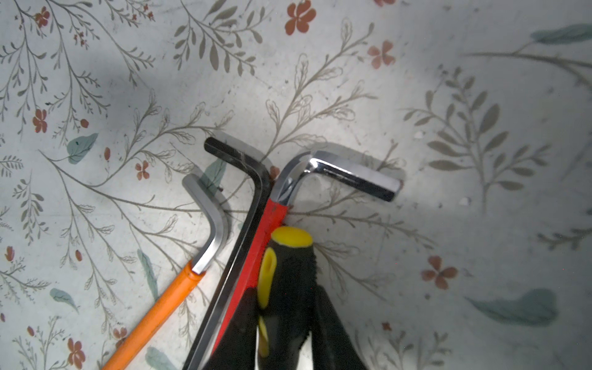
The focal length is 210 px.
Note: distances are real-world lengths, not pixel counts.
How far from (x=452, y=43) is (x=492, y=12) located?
0.055ft

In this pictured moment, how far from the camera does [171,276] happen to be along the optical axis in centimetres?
12.5

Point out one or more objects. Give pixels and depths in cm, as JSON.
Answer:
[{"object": "orange hex key", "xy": [167, 301], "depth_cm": 11.4}, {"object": "red hex key", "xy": [272, 218], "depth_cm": 9.8}, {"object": "black-yellow screwdriver", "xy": [288, 265], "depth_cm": 7.8}, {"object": "black hex key", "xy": [249, 229], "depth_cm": 10.5}]

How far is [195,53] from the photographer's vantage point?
0.123 metres

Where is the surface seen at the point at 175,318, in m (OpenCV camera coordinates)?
(-0.066, 0.078, 0.124)

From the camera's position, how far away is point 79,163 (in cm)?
14.9

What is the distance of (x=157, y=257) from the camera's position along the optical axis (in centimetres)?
12.8

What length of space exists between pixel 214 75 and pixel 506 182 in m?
0.146

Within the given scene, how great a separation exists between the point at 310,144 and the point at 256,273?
6.5 centimetres

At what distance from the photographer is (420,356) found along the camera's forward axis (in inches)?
3.49

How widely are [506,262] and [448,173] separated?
0.126 feet

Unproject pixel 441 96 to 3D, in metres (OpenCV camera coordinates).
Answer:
(0.067, -0.034, 0.088)

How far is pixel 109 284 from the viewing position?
0.139 metres

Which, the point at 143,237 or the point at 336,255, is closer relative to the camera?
the point at 336,255

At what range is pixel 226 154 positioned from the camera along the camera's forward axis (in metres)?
0.104

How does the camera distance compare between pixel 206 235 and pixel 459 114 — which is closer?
pixel 459 114

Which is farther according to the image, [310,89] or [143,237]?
[143,237]

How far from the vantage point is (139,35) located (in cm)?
13.5
